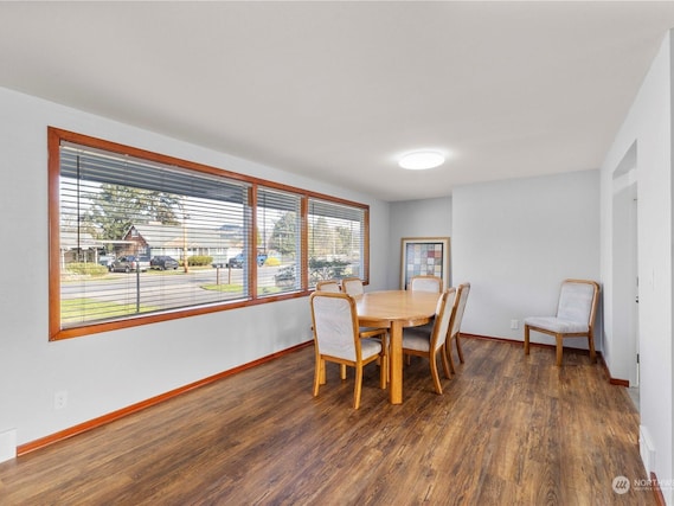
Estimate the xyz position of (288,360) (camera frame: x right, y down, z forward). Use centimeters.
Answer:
(-58, 126, 388)

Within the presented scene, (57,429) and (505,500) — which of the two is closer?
(505,500)

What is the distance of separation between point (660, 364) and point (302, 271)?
3504 mm

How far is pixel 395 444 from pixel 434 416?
0.55 metres

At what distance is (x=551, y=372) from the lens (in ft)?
11.8

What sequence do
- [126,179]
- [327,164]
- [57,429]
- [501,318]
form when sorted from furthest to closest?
[501,318] → [327,164] → [126,179] → [57,429]

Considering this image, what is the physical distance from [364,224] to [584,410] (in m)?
3.95

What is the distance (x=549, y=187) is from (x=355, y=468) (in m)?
4.25

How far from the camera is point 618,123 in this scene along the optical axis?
2714mm

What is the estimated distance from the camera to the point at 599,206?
4197mm

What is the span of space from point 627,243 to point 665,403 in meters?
2.11

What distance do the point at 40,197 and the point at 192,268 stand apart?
1.28m

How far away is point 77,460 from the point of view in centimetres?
199

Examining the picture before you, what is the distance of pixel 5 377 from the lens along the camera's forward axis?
1961 millimetres

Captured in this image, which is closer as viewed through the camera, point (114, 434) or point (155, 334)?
point (114, 434)

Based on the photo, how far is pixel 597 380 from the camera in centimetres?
336

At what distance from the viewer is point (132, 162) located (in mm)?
2656

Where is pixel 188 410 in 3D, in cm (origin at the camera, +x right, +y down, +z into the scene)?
(-121, 128, 264)

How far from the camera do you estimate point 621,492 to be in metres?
1.83

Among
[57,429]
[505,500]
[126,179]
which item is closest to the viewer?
[505,500]

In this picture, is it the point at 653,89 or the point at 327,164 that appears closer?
the point at 653,89

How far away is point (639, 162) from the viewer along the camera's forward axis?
87.1 inches

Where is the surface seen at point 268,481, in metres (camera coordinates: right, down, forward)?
(-0.39, 1.28, 1.85)
